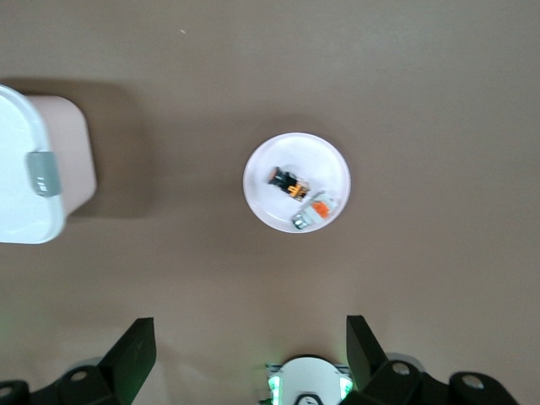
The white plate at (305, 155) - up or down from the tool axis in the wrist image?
Up
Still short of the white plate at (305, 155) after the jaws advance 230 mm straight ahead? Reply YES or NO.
YES
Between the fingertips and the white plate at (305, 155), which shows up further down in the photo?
The fingertips
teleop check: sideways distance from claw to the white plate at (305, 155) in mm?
Right by 71 mm
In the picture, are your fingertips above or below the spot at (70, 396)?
Above
